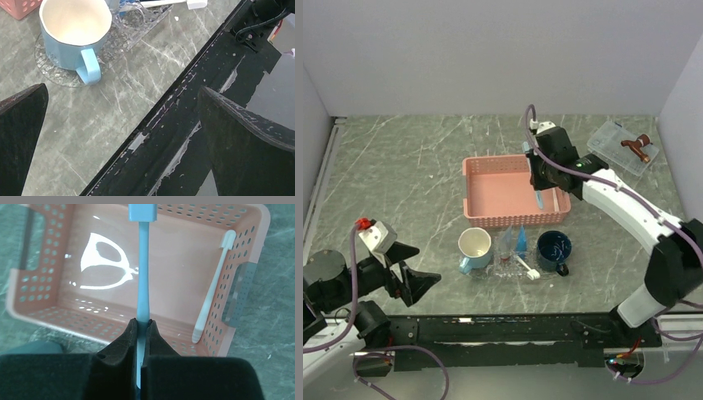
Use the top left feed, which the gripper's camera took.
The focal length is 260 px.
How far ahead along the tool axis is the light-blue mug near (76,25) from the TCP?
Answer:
18.5 centimeters forward.
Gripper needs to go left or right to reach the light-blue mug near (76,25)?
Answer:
It's left for the light-blue mug near (76,25).
